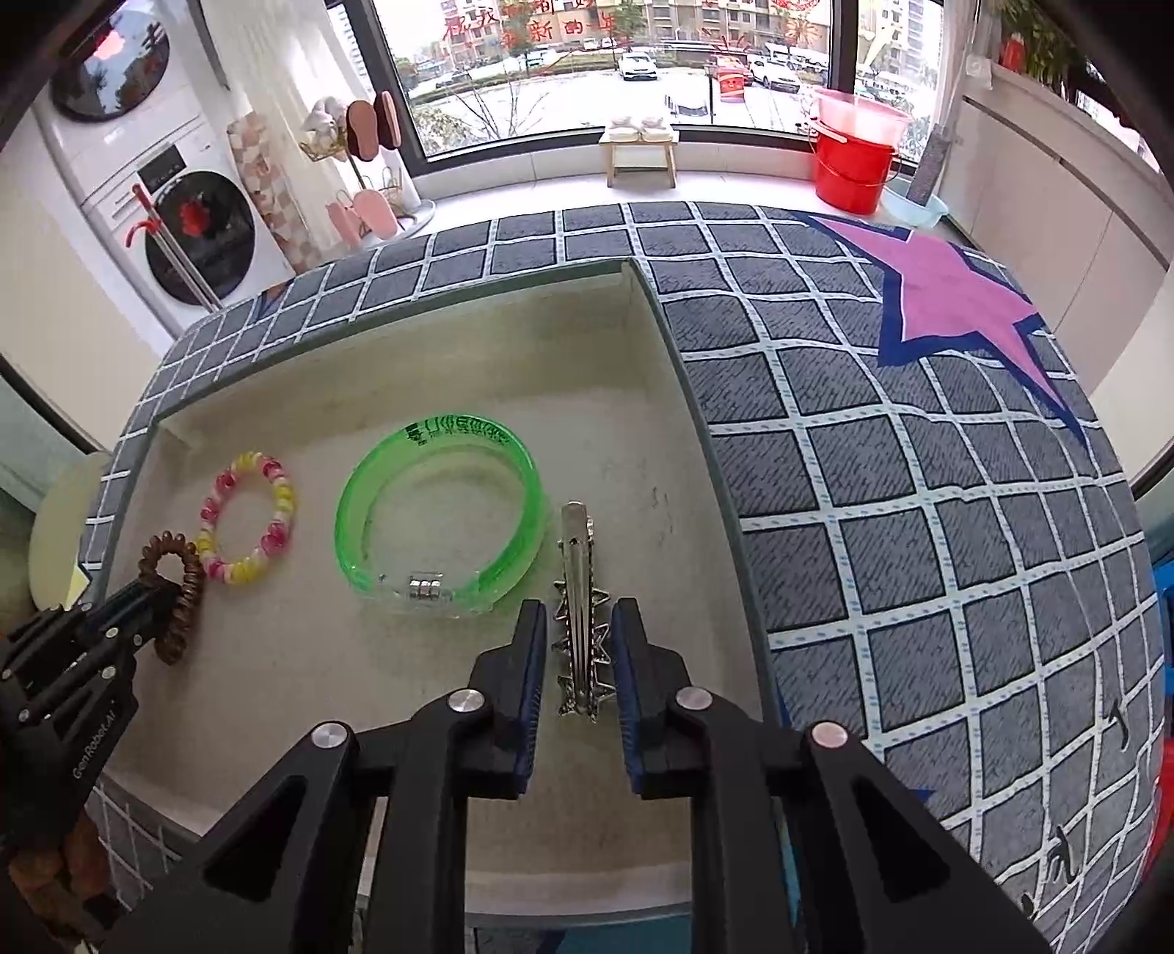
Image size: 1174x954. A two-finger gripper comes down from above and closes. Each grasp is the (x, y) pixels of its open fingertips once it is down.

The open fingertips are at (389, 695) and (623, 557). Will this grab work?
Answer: No

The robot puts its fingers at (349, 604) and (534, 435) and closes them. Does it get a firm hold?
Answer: Yes

